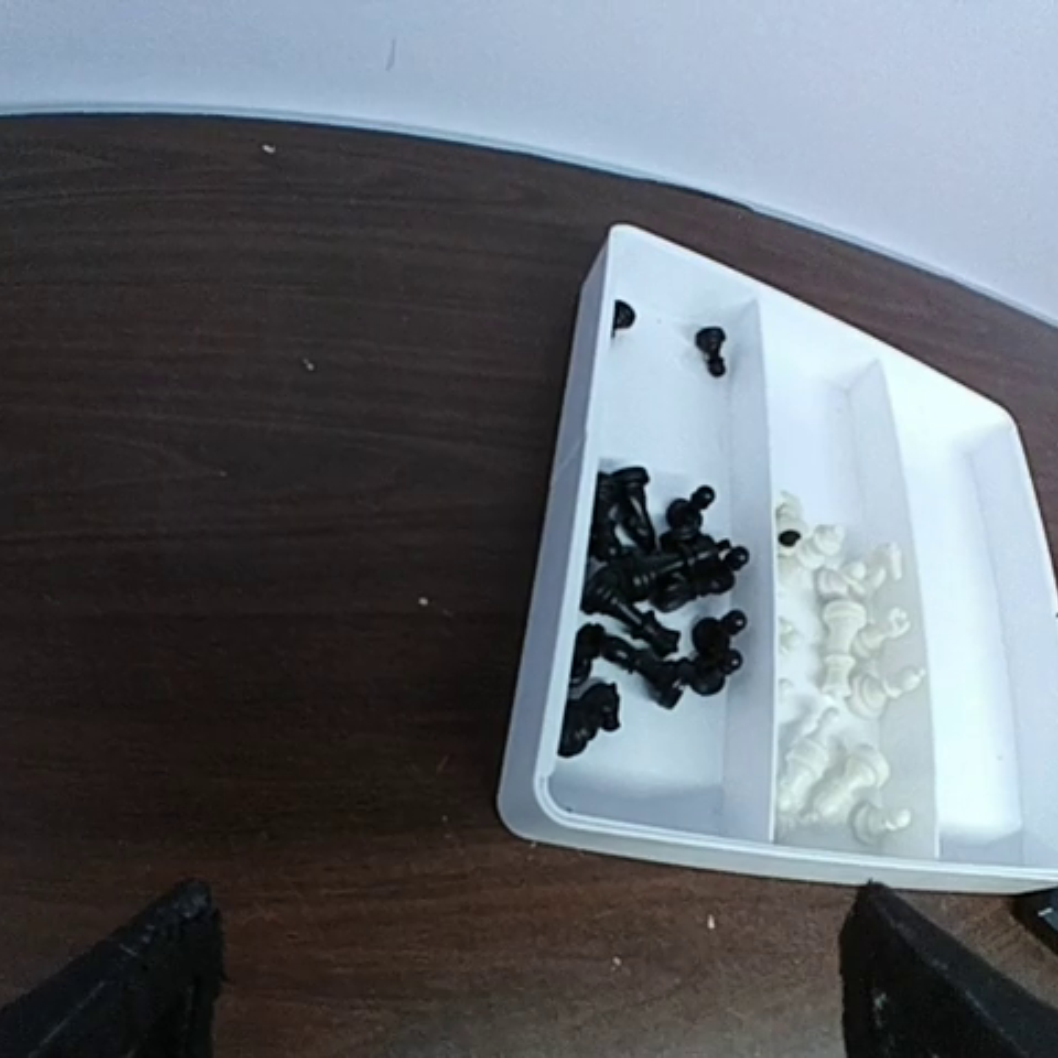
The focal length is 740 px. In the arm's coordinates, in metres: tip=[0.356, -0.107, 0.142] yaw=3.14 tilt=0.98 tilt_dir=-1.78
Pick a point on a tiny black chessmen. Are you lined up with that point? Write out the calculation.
Tiny black chessmen: at (710, 340)
Going straight down, the gripper lands at: (402, 933)
Error right in the picture ≈ 0.125 m
Error up in the picture ≈ 0.263 m
Picture right, in the arm's axes = (cos(yaw), sin(yaw)) = (cos(3.14), sin(3.14)) = (-1.000, 0.002)
Picture up, in the arm's axes = (-sin(yaw), cos(yaw)) = (-0.002, -1.000)
Move = error right × picture right + error up × picture up = 0.125 × (-1.000, 0.002) + 0.263 × (-0.002, -1.000) = (-0.126, -0.263) m
New position = tip + move = (0.356, -0.107) + (-0.126, -0.263) = (0.230, -0.370) m
Distance to move = √((-0.126)² + (-0.263)²) = 0.292 m
Lined up (within 0.02 m)? 0.292 ≥ 0.02, so no
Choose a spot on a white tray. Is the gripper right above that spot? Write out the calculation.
White tray: at (823, 413)
Going straight down, the gripper lands at: (402, 933)
Error right in the picture ≈ 0.197 m
Error up in the picture ≈ 0.245 m
Picture right, in the arm's axes = (cos(yaw), sin(yaw)) = (cos(3.14), sin(3.14)) = (-1.000, 0.002)
Picture up, in the arm's axes = (-sin(yaw), cos(yaw)) = (-0.002, -1.000)
Move = error right × picture right + error up × picture up = 0.197 × (-1.000, 0.002) + 0.245 × (-0.002, -1.000) = (-0.197, -0.245) m
New position = tip + move = (0.356, -0.107) + (-0.197, -0.245) = (0.159, -0.352) m
Distance to move = √((-0.197)² + (-0.245)²) = 0.314 m
Lined up (within 0.02 m)? 0.314 ≥ 0.02, so no
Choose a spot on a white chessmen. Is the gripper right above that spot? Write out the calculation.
White chessmen: at (867, 770)
Going straight down, the gripper lands at: (402, 933)
Error right in the picture ≈ 0.176 m
Error up in the picture ≈ 0.058 m
Picture right, in the arm's axes = (cos(yaw), sin(yaw)) = (cos(3.14), sin(3.14)) = (-1.000, 0.002)
Picture up, in the arm's axes = (-sin(yaw), cos(yaw)) = (-0.002, -1.000)
Move = error right × picture right + error up × picture up = 0.176 × (-1.000, 0.002) + 0.058 × (-0.002, -1.000) = (-0.176, -0.058) m
New position = tip + move = (0.356, -0.107) + (-0.176, -0.058) = (0.180, -0.165) m
Distance to move = √((-0.176)² + (-0.058)²) = 0.185 m
Lined up (within 0.02 m)? 0.185 ≥ 0.02, so no
